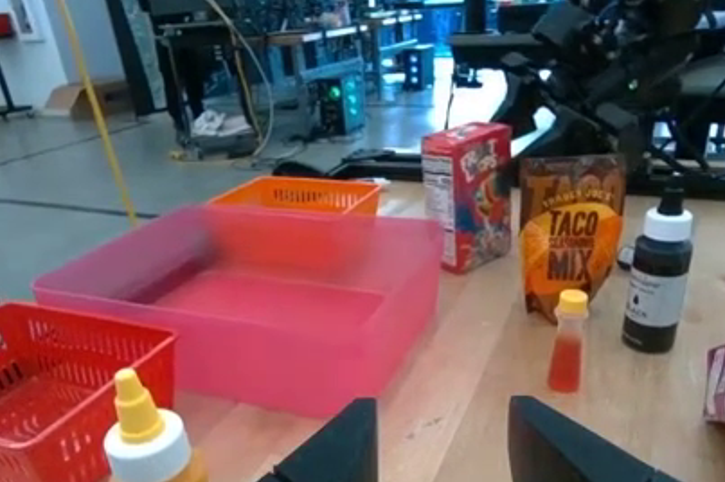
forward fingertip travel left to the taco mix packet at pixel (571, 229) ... 318 mm.
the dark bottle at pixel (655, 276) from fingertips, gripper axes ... 162 mm right; 48 mm down; 263 mm forward.
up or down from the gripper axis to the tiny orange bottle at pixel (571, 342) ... Down.
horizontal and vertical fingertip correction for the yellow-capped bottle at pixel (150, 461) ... 90 mm left; 58 mm down.
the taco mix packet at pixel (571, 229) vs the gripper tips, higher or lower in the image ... Higher.
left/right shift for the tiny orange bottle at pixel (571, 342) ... 101 mm right.
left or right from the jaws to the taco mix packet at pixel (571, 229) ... Right.
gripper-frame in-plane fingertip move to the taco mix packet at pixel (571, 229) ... 122 mm right; 29 mm down.
